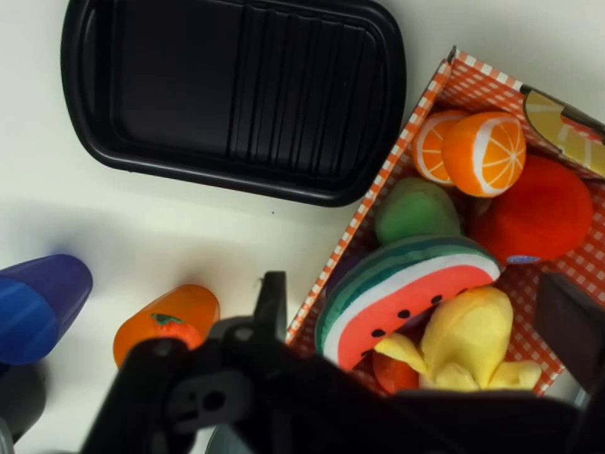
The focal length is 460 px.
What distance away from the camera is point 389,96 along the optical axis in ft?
1.103

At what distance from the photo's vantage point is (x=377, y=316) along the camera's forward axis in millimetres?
302

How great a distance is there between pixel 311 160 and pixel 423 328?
6.44 inches

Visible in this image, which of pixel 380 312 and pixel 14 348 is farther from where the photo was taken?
pixel 14 348

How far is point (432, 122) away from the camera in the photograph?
328 millimetres

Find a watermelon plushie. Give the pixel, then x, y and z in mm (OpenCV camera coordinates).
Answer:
[403, 299], at (64, 46, 293)

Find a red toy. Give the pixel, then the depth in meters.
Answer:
[541, 211], 0.298 meters

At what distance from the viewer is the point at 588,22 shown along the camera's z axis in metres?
0.338

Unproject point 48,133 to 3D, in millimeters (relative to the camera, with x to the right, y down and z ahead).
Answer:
(-216, -80, 404)

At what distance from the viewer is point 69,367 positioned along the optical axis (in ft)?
1.566

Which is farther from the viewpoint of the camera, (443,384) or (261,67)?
(261,67)

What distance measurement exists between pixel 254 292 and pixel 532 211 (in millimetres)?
246

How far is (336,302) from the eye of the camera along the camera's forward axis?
0.312 meters

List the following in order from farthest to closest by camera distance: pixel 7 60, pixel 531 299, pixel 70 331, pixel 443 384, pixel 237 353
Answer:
1. pixel 70 331
2. pixel 7 60
3. pixel 531 299
4. pixel 443 384
5. pixel 237 353

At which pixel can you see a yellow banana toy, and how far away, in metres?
(472, 328), 0.306 metres

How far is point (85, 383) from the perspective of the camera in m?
0.482

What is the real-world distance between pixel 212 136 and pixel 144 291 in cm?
16.3

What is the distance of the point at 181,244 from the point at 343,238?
7.16 inches

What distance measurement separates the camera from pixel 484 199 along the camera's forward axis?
0.318 m

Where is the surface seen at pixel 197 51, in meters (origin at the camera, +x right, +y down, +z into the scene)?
(-0.083, -0.140, 0.371)

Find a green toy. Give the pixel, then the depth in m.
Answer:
(418, 211), 0.326 m
